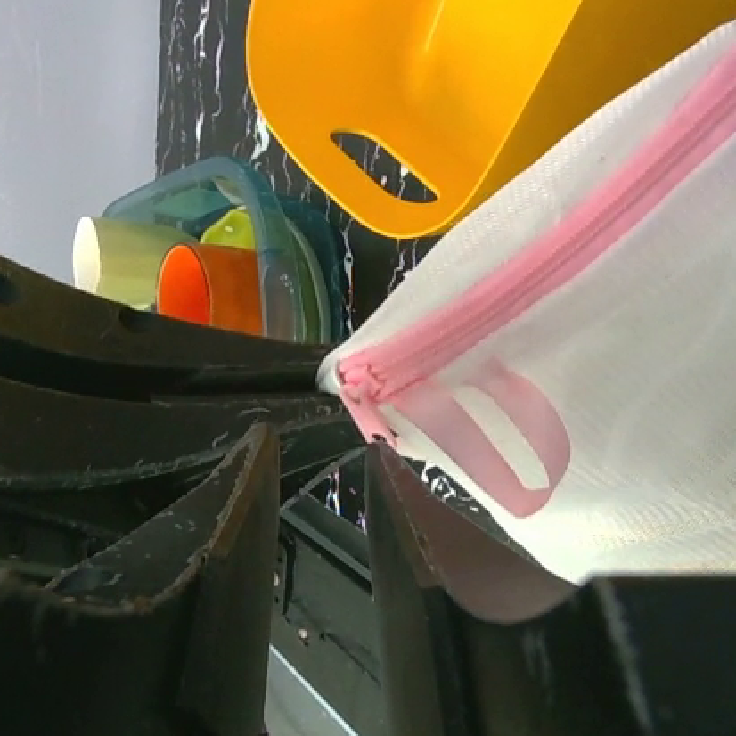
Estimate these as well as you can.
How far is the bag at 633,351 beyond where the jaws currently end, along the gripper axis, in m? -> 0.015 meters in the pointing direction.
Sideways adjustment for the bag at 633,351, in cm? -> 6.8 centimeters right.
